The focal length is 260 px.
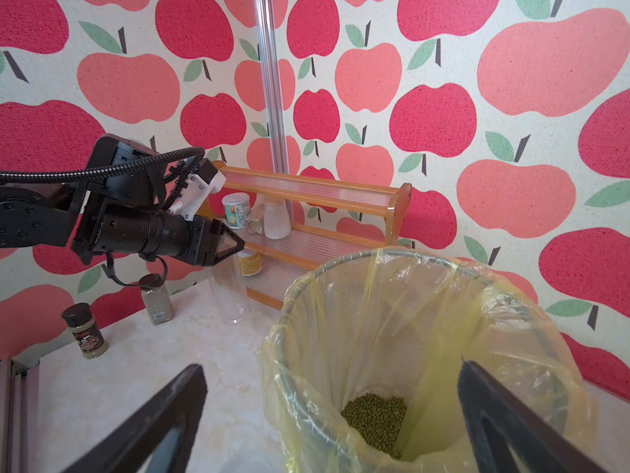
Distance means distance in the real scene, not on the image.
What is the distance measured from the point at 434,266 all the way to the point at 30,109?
2.455ft

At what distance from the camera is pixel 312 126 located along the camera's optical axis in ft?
2.55

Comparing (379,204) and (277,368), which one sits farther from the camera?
(379,204)

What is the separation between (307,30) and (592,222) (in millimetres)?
734

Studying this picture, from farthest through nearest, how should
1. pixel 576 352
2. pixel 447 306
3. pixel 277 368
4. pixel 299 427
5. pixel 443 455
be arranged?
pixel 576 352 > pixel 447 306 > pixel 277 368 > pixel 299 427 > pixel 443 455

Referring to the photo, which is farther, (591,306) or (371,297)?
(591,306)

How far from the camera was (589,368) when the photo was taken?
0.48 meters

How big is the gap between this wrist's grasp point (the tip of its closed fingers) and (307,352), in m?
0.20

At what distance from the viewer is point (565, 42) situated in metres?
0.38

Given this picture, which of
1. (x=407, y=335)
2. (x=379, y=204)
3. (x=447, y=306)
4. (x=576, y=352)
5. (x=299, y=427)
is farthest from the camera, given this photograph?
(x=576, y=352)

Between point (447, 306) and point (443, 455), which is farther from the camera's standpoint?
point (447, 306)

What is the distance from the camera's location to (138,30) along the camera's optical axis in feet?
1.90

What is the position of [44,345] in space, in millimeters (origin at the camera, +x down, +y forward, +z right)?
(228, 639, -610)

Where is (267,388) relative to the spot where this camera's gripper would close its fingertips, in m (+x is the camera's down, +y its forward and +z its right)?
(0.066, 0.124, -0.043)

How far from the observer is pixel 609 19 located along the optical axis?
341mm

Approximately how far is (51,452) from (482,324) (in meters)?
0.64

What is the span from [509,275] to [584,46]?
378 mm

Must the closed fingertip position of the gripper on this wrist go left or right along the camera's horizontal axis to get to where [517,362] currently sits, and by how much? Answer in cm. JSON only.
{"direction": "right", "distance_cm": 15.4}

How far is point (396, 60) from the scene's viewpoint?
551 millimetres

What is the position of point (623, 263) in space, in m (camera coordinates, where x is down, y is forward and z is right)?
(0.042, 0.404, 0.501)

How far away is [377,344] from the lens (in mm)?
366

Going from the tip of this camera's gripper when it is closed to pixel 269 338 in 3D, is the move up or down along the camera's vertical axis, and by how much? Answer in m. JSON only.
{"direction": "down", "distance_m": 0.033}

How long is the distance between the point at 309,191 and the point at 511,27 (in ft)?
1.38

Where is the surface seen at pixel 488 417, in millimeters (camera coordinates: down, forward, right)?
(51, 78, 52)

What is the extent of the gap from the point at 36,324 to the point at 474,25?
1.05 metres

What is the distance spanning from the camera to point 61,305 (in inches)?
25.05

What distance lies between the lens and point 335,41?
0.64 m
